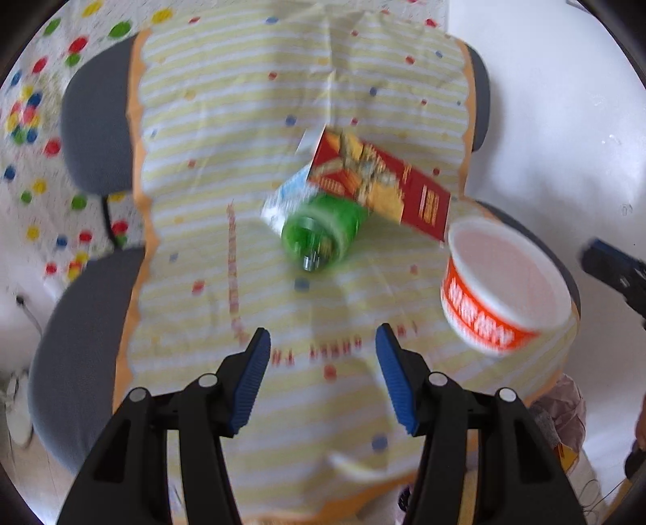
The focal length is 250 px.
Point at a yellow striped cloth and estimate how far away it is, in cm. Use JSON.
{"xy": [229, 86], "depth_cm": 23.6}
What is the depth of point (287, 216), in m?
0.27
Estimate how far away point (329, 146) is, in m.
0.25
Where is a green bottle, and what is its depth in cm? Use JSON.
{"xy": [319, 232], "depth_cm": 23.6}
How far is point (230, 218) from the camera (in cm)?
34.3
